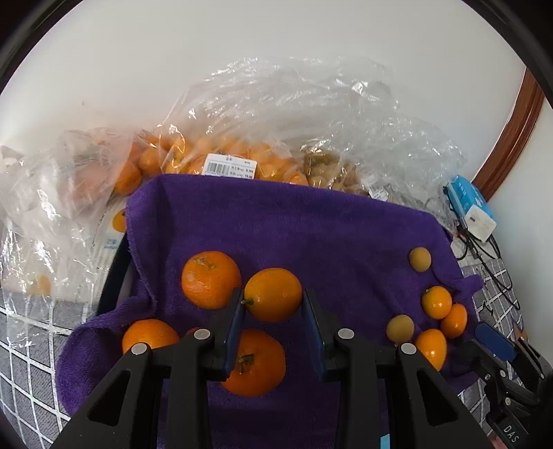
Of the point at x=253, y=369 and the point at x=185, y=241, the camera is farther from the point at x=185, y=241.
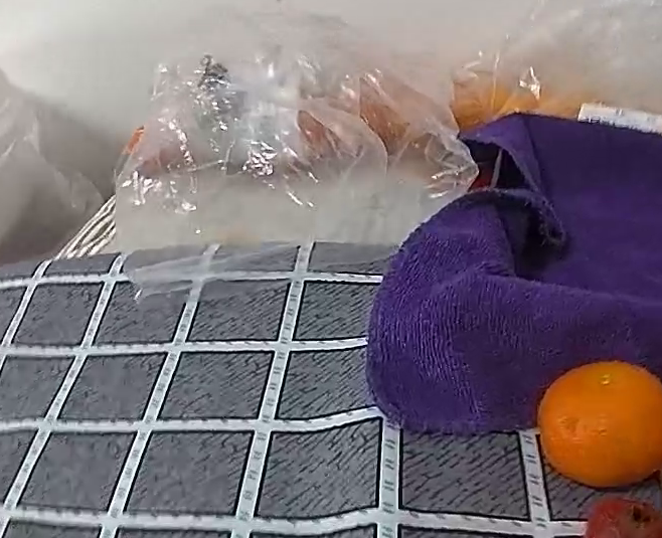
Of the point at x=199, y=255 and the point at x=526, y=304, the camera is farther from the point at x=199, y=255.
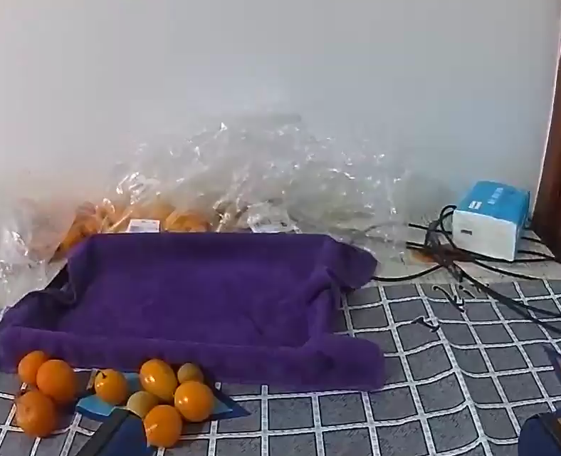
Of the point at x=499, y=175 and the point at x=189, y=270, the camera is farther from the point at x=499, y=175.
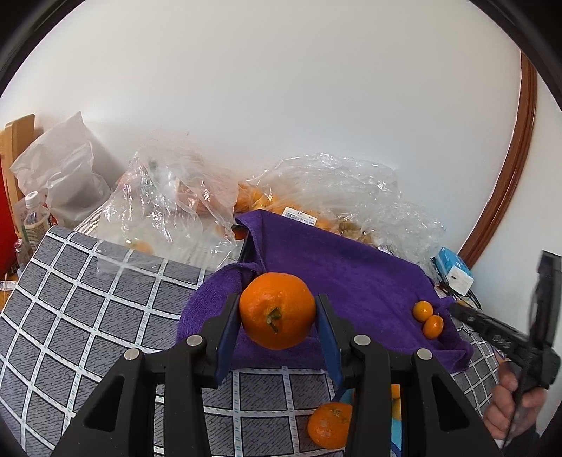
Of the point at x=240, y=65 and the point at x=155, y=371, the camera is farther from the point at x=240, y=65.
